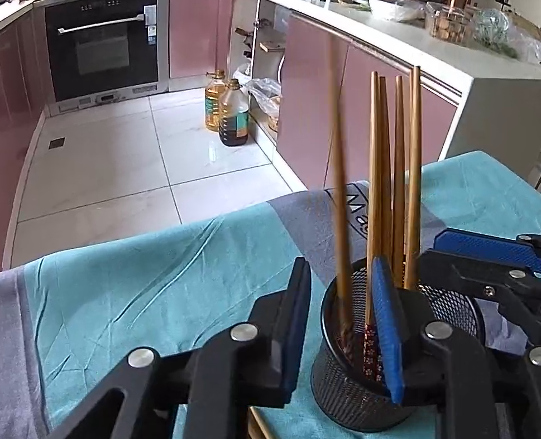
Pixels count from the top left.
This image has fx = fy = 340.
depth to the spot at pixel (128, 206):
1.39 m
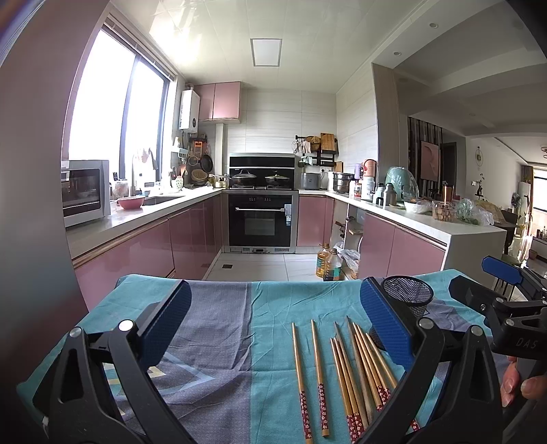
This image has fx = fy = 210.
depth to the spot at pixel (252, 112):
2.72 m
